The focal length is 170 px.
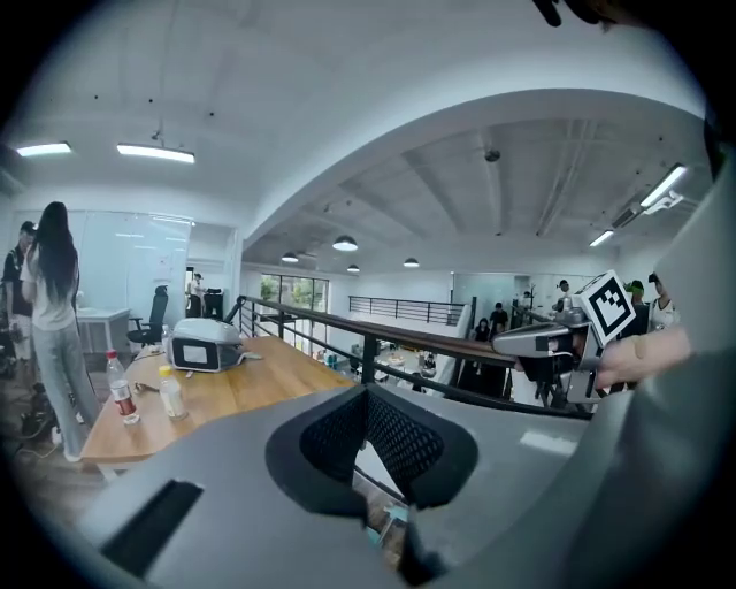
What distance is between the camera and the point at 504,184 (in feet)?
8.865

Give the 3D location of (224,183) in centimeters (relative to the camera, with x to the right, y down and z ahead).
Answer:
(-282.8, -227.3, 253.8)

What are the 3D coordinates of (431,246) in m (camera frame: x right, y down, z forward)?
(2.487, -1.925, 6.287)

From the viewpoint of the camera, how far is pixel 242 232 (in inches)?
118.28

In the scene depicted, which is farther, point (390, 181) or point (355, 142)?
point (390, 181)

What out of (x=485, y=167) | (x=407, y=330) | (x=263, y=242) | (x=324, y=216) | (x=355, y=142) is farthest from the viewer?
(x=263, y=242)

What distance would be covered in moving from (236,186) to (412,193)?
388.9 centimetres

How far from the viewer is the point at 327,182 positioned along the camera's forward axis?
1398 mm

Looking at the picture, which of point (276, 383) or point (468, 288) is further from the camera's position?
point (468, 288)

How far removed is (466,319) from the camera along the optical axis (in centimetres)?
492.2

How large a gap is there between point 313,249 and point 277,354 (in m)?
6.447

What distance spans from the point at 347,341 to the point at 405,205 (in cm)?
535.6

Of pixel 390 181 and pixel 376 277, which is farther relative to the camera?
pixel 376 277

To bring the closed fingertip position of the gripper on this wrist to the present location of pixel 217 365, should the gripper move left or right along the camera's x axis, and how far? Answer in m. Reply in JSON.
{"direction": "left", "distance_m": 0.717}

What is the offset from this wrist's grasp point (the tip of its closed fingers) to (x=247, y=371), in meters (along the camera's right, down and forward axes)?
(-0.601, 0.316, 0.626)

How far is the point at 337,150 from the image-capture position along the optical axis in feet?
3.789

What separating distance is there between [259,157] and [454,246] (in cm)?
624.3

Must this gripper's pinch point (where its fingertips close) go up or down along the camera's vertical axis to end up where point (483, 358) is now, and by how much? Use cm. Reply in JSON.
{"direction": "down", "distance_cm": 19.0}

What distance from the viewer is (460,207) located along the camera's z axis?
399.7cm

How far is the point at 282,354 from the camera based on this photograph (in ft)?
3.316

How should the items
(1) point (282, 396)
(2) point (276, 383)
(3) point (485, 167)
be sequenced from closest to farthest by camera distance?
(1) point (282, 396), (2) point (276, 383), (3) point (485, 167)

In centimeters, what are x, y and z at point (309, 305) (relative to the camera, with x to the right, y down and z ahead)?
(-255.7, 37.7, 764.9)

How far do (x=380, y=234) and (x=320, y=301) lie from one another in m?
4.066

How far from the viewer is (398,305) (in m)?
7.418

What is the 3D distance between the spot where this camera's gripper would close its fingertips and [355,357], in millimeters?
1011

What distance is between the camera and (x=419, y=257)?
21.642ft

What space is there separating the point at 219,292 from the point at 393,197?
5.043 meters
